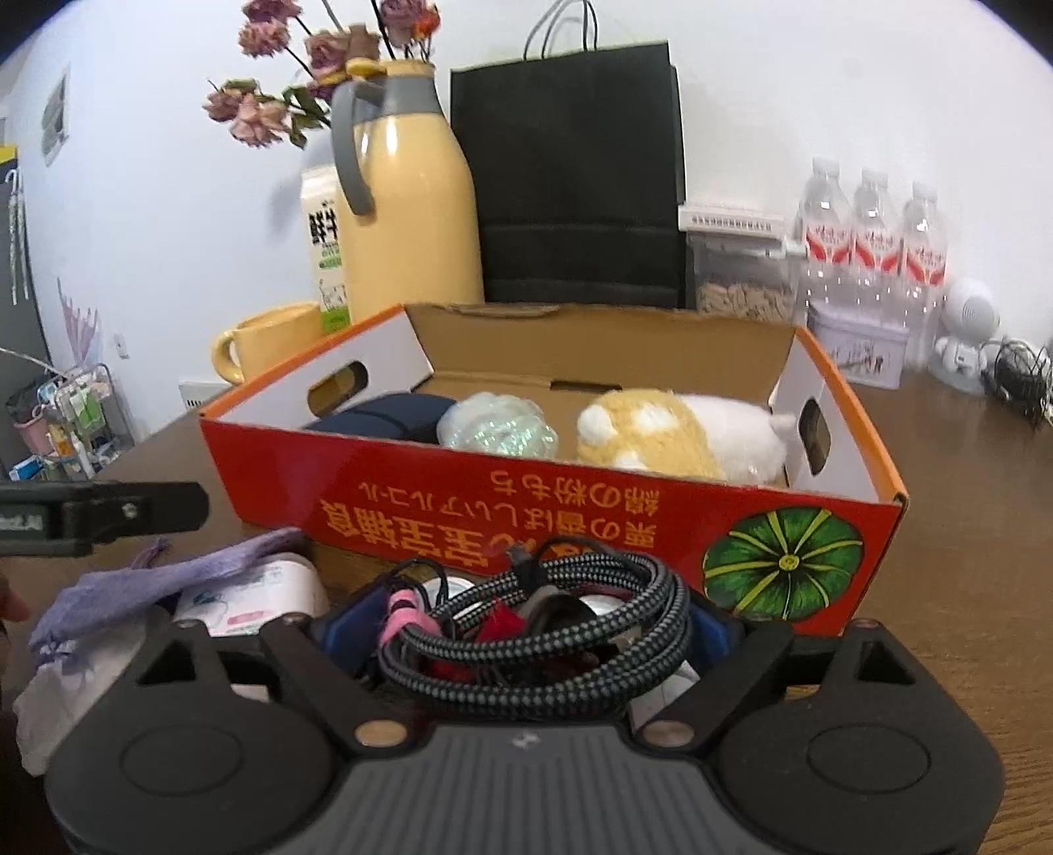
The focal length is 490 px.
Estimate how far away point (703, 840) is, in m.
0.037
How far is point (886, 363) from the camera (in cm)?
37.8
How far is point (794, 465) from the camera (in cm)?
24.8
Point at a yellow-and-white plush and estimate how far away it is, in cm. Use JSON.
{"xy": [672, 428], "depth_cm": 20.9}
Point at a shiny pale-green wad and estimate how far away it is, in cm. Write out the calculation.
Pixel: (501, 425)
Edges: (440, 418), (553, 429)
Size in pixels = sqrt((553 - 440)^2 + (429 - 418)^2) = 114 px
True size: about 5.8 cm
Depth = focal length * true size / size in pixels = 490 * 5.8 / 114 = 24.9 cm
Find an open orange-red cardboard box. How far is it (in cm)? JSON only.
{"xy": [461, 507], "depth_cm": 18.6}
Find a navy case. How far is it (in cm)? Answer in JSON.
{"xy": [382, 415], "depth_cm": 28.7}
